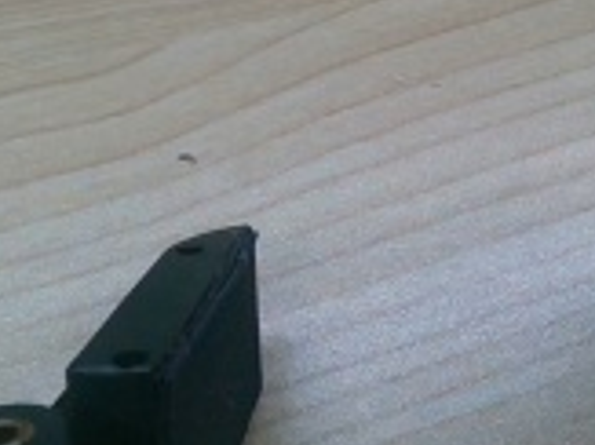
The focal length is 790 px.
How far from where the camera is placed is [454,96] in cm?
13.4

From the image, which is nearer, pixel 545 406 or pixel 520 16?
pixel 545 406

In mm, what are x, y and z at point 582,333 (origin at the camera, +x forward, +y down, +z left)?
(111, 16, -41)

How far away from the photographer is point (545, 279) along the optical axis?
0.12m

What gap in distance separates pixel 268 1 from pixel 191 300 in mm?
86

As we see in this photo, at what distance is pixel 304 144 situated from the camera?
131 mm

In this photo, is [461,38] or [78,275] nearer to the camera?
[78,275]

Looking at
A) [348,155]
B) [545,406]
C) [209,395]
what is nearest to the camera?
[209,395]

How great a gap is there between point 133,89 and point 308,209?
0.126 ft

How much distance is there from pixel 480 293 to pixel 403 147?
2.9 centimetres

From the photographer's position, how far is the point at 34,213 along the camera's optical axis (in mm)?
126

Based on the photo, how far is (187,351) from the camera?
7.0cm

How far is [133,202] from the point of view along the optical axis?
12.6 centimetres

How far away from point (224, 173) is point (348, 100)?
0.98 inches

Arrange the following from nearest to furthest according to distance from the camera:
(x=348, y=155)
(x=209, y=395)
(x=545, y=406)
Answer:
(x=209, y=395), (x=545, y=406), (x=348, y=155)

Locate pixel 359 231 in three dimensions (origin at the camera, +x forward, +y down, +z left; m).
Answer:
(0.121, 0.001, -0.010)

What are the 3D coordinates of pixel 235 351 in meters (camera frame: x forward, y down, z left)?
(0.085, 0.014, 0.006)

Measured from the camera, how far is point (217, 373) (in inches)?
3.07

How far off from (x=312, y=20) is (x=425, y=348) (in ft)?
0.22

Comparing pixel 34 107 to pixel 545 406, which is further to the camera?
pixel 34 107

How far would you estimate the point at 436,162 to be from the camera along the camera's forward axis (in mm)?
127

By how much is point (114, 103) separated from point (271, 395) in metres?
0.06

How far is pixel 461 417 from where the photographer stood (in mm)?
105
